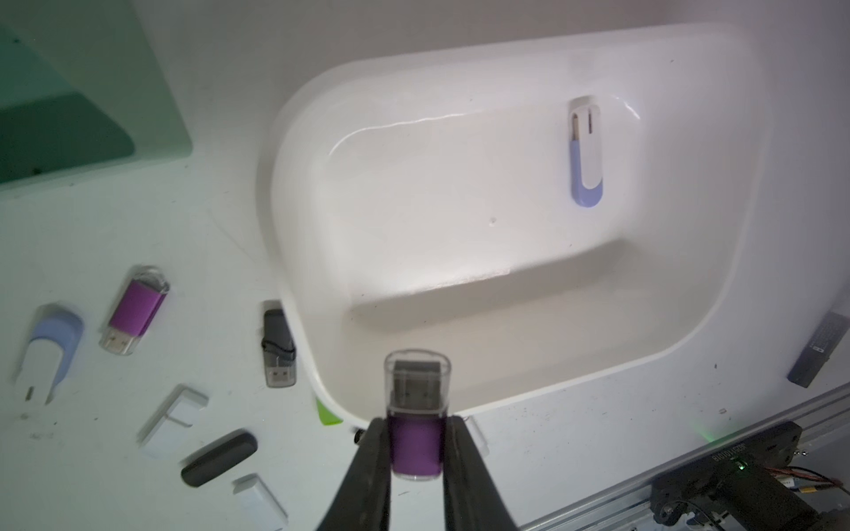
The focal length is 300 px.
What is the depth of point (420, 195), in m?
0.185
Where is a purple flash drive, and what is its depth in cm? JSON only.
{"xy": [146, 292], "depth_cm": 16.8}
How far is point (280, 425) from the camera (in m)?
0.224
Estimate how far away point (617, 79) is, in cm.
18.7
